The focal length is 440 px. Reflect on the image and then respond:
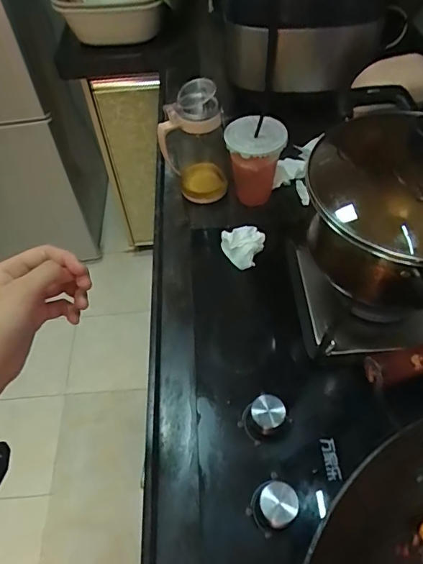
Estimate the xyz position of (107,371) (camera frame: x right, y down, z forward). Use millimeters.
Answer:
(-356, 307, 1511)

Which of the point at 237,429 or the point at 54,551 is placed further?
the point at 54,551

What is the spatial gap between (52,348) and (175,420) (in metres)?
0.922

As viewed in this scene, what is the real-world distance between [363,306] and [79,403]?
3.236 ft

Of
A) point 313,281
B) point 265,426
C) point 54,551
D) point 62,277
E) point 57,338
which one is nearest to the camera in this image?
point 62,277

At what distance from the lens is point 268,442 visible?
0.509 meters

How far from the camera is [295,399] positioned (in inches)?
21.08

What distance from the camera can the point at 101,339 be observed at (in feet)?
4.744

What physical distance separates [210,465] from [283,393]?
0.120m

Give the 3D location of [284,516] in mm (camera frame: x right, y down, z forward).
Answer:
(72, 230, 432)

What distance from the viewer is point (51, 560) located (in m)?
1.089

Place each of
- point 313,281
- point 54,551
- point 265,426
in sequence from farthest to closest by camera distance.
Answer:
point 54,551, point 313,281, point 265,426

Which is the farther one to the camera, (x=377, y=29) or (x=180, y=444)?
(x=377, y=29)

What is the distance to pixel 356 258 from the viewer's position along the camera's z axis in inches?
19.31

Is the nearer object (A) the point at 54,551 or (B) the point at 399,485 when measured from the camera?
(B) the point at 399,485

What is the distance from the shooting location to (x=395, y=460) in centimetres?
34.9

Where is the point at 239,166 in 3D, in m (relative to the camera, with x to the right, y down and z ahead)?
(0.044, -0.177, 0.678)

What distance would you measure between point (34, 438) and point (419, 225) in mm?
1132

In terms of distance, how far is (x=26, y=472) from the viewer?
3.880 feet

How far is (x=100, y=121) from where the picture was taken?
1.198 metres

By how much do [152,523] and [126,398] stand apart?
826 millimetres

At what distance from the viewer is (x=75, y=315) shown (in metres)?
0.373

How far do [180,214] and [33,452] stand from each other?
0.858 meters
